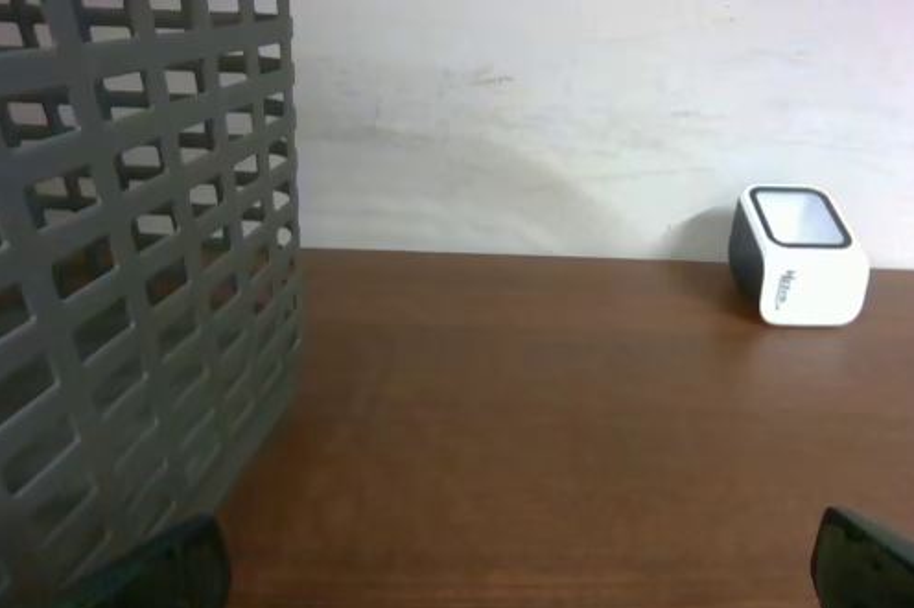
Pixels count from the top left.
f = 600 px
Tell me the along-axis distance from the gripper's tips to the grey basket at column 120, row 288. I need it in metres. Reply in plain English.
The forward distance from the fingertips along the approach axis to the grey basket is 0.117 m.
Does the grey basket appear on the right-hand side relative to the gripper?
no
